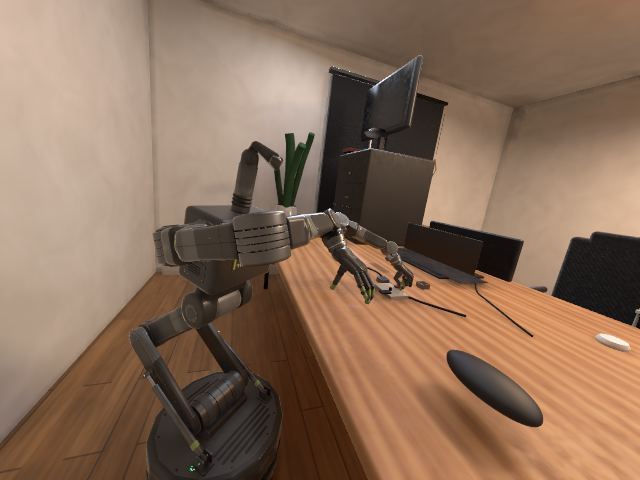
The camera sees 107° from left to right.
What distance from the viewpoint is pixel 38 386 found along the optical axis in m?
1.214

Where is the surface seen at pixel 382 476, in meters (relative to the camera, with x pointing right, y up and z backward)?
(0.112, -0.424, -0.421)

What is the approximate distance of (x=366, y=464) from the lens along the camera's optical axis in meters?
0.447

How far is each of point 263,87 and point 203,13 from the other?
2.815 feet

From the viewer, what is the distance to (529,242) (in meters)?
3.770

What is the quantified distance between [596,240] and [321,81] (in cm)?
311.1

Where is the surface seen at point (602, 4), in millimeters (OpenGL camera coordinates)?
(2343, 1953, -1952)

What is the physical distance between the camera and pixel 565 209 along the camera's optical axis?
11.067 feet

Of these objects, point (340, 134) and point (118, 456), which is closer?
point (118, 456)

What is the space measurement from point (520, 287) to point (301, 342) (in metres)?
1.631

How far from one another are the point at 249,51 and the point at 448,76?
2707mm

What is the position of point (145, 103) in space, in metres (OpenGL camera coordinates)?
(-1.769, 1.384, -2.385)

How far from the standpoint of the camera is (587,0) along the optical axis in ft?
6.340

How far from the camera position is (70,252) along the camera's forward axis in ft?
4.604

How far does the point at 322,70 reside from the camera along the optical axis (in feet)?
9.773

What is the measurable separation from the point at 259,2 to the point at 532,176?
176.04 inches

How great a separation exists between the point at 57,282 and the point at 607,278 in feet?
11.321

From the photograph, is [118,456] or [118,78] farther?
[118,78]

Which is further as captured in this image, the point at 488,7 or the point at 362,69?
the point at 362,69

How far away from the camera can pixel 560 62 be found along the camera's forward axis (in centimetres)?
274.1

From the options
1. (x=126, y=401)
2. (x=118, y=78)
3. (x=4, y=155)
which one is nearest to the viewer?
(x=4, y=155)

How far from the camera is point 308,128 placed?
309.2 centimetres

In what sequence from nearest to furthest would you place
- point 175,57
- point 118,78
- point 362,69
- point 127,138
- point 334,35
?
point 118,78
point 127,138
point 175,57
point 334,35
point 362,69
